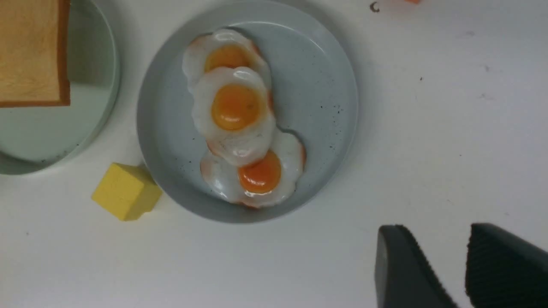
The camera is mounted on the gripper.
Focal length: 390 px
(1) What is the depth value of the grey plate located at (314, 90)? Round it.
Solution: The depth is 32 cm.
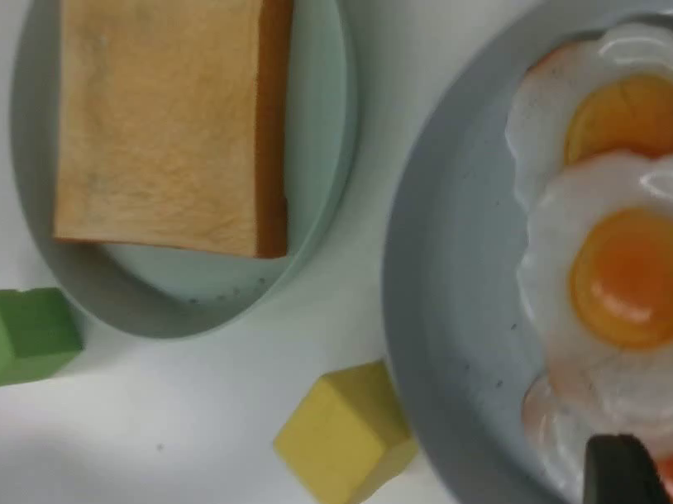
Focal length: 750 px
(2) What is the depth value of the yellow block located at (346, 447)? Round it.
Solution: The depth is 25 cm.
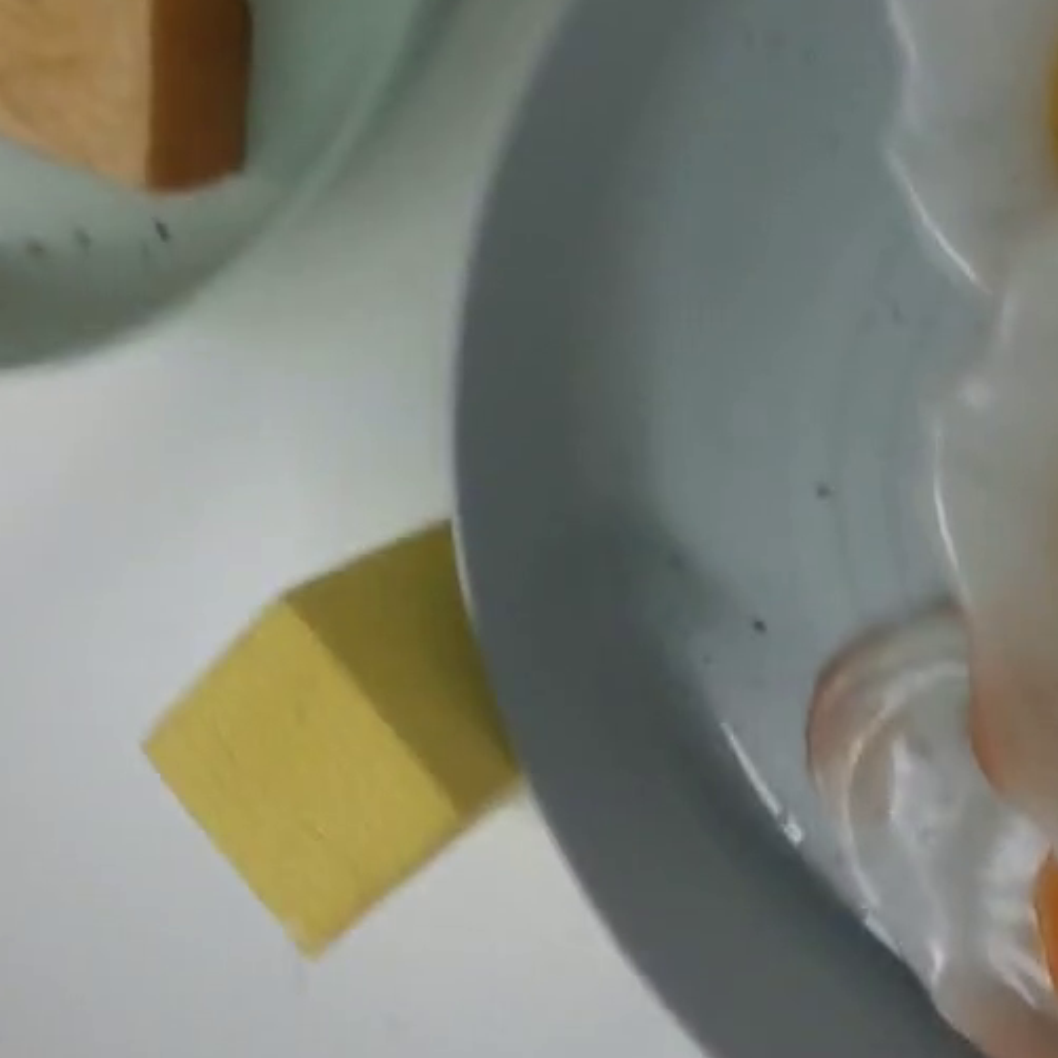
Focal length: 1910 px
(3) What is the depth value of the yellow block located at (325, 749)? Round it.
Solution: The depth is 23 cm.
